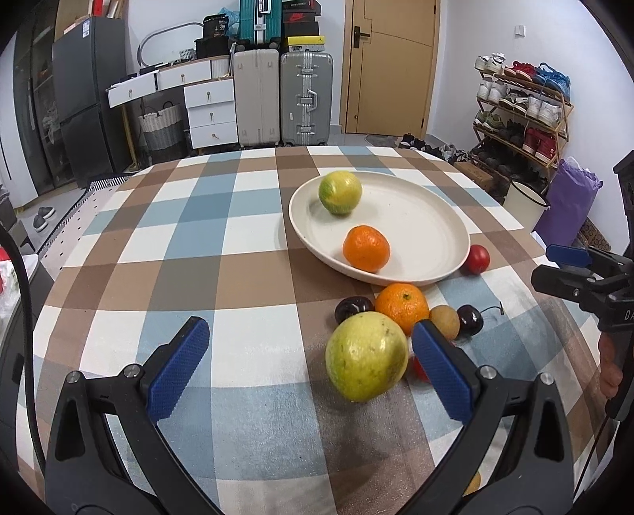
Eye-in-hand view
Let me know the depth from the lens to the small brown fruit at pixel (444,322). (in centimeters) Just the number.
14.8

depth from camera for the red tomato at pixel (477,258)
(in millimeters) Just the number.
202

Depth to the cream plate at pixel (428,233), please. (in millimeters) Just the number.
258

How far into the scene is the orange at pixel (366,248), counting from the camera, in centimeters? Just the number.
18.9

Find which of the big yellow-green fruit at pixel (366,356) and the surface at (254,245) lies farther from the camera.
surface at (254,245)

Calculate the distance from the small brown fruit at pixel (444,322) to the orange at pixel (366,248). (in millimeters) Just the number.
84

